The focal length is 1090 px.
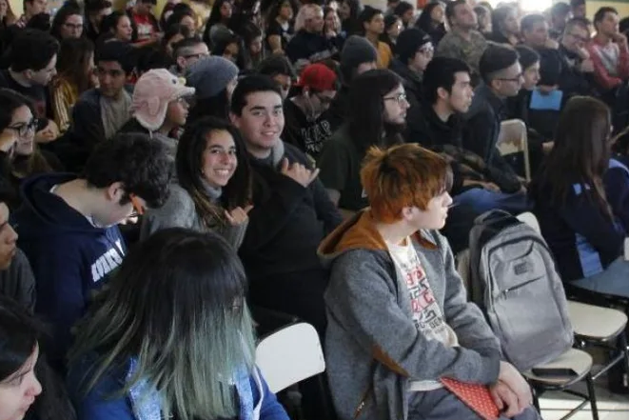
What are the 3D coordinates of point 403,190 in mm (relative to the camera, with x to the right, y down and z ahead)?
(227, -51, 2759)

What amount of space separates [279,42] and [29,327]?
5942mm

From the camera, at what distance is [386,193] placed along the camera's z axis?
2785 mm

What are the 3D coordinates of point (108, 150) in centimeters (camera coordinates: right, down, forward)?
(-51, -15, 277)

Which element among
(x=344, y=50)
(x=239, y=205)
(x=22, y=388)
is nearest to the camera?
(x=22, y=388)

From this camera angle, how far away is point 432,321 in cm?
290

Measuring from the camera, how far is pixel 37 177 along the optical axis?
285 cm

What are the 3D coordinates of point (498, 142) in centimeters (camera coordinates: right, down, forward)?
(88, -32, 518)

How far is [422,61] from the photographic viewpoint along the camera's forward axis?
19.6ft

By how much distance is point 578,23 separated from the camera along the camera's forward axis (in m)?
7.37

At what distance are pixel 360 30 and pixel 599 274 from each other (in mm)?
4559

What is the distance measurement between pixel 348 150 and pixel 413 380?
1649 mm

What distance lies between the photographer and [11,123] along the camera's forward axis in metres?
3.60

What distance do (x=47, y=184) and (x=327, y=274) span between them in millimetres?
903

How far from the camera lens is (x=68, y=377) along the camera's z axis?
2.19 metres

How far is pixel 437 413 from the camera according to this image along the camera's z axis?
9.10 feet

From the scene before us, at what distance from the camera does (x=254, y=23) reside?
7.23 m

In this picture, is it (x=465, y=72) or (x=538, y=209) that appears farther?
(x=465, y=72)

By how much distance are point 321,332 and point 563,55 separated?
15.0 feet

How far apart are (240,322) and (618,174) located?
2180 mm

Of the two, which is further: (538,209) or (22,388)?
(538,209)

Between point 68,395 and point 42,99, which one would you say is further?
point 42,99

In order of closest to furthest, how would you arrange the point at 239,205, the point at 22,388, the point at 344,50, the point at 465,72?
the point at 22,388 → the point at 239,205 → the point at 465,72 → the point at 344,50
